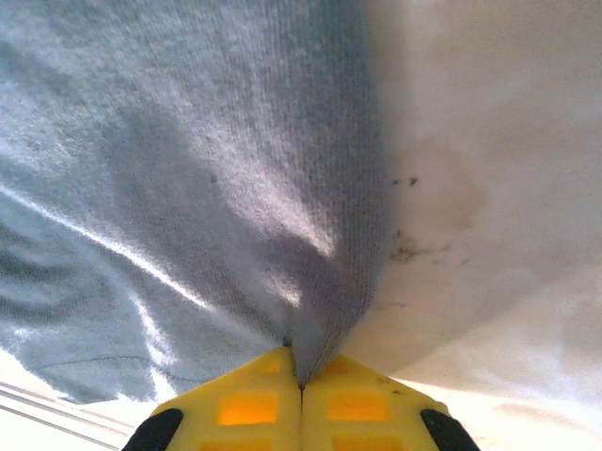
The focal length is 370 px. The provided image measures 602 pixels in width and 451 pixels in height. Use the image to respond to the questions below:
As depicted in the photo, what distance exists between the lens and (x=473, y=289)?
2.70 inches

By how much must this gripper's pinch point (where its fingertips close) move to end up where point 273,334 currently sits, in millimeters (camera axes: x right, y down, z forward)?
(-8, -8, 4)

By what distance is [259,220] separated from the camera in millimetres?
77

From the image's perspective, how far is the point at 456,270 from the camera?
0.067 m

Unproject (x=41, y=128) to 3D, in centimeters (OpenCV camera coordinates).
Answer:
(-5.8, -2.3, 8.2)

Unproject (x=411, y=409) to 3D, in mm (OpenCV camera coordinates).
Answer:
(19, 31, 63)

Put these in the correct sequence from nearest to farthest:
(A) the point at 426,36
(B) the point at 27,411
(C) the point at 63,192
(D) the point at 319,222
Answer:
(A) the point at 426,36
(D) the point at 319,222
(C) the point at 63,192
(B) the point at 27,411

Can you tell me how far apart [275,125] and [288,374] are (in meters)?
0.050

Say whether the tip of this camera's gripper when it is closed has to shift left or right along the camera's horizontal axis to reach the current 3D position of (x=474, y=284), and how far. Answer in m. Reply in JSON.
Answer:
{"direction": "right", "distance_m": 0.031}

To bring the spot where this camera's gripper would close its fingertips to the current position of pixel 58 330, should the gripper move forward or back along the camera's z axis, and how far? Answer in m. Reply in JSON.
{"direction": "forward", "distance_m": 0.051}

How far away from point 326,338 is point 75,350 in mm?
123

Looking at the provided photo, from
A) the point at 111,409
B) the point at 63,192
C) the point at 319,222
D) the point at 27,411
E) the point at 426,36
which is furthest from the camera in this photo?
the point at 27,411

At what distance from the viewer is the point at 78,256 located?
0.109 m

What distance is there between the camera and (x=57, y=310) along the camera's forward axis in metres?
0.134

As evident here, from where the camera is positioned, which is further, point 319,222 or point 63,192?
point 63,192

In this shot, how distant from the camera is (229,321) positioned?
0.102 m

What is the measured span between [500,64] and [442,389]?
2.93 inches

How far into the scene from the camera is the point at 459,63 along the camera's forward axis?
48 millimetres

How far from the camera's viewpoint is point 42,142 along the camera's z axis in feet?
0.276

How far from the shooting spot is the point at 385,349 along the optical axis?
0.088 meters

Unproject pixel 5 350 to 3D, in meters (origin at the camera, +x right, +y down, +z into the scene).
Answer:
(-0.151, 0.062, 0.187)

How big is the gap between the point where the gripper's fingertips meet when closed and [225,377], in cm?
2.5

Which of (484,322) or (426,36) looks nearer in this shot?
(426,36)

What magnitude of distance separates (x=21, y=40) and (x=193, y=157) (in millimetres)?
39

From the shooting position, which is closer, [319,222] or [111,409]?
[319,222]

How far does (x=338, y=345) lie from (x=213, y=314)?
0.120 ft

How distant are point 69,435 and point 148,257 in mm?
243
